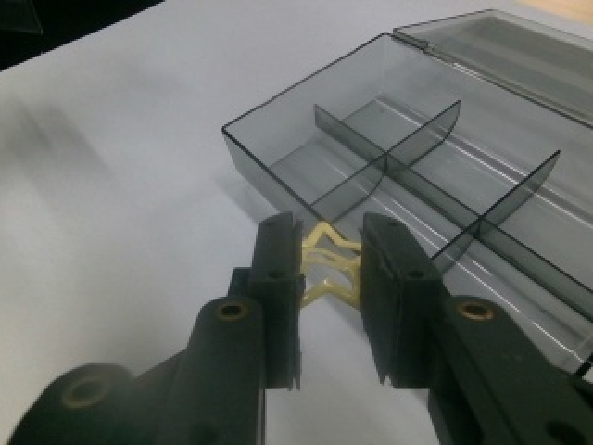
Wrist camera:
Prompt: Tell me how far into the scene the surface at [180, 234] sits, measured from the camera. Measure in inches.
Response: 9.0 inches

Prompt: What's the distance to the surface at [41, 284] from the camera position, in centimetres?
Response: 22.2 centimetres

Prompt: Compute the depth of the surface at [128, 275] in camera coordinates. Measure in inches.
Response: 8.6 inches

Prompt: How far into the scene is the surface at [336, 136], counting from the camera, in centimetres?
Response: 24.1 centimetres

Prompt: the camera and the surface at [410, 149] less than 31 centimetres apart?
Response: yes

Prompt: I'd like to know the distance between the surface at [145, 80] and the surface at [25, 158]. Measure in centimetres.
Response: 11.0 centimetres

